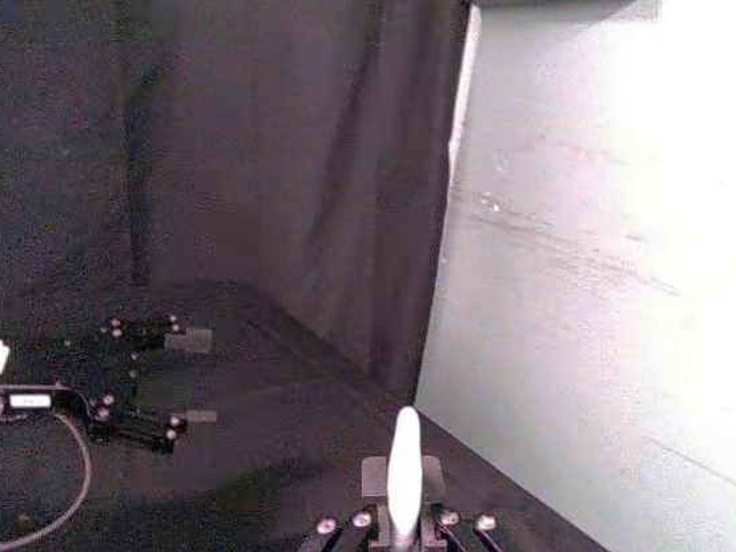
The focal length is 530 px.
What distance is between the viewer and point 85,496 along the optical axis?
396 millimetres

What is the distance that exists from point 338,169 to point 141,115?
0.992ft

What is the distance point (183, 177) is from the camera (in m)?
0.773

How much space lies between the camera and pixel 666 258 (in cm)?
64.1

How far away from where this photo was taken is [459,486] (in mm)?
460

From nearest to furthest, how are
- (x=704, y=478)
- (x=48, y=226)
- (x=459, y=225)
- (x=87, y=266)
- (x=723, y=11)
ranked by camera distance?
(x=723, y=11) → (x=704, y=478) → (x=48, y=226) → (x=87, y=266) → (x=459, y=225)

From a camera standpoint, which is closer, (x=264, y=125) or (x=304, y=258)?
(x=264, y=125)

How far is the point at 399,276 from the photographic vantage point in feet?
2.991

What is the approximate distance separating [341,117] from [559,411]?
0.559 m

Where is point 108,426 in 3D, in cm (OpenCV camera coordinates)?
(-16.2, 9.4, 32.3)

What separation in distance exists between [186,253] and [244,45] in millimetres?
324

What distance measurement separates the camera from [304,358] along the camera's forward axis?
65.3 cm

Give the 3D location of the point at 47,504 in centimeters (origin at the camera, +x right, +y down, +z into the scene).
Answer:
(-23.9, 17.1, 38.4)

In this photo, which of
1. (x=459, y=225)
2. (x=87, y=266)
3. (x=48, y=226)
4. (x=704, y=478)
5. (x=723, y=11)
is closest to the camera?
(x=723, y=11)

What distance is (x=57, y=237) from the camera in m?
0.708

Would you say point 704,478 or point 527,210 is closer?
point 704,478

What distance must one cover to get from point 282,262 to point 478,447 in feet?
1.523

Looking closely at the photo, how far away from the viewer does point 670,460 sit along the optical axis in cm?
66.0

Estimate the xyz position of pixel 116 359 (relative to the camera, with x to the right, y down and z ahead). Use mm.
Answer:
(-172, 57, 354)

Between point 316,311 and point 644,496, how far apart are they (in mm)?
567

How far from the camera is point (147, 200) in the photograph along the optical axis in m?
0.760

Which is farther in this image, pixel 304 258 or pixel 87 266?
pixel 304 258

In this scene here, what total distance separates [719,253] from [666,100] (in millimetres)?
191
